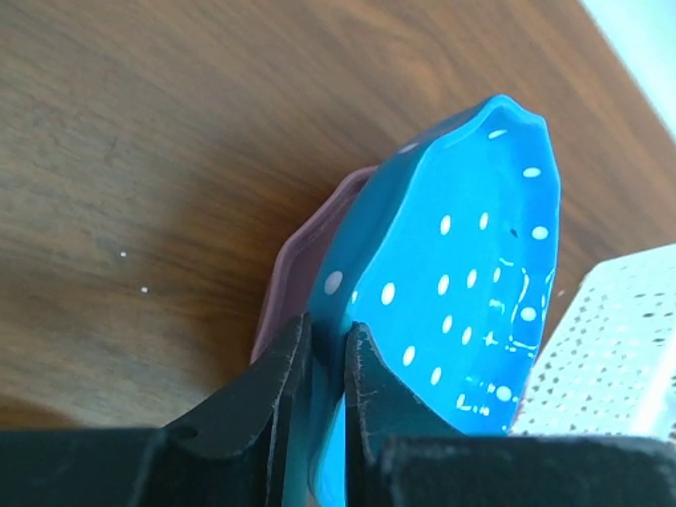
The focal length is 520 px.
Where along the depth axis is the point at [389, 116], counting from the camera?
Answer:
0.286 meters
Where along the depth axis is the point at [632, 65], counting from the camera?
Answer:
0.432 meters
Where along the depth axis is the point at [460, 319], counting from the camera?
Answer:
0.249 meters
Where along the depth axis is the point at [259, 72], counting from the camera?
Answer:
0.242 meters
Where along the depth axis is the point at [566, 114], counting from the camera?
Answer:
0.378 meters
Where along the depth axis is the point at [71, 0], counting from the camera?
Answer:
0.198 meters
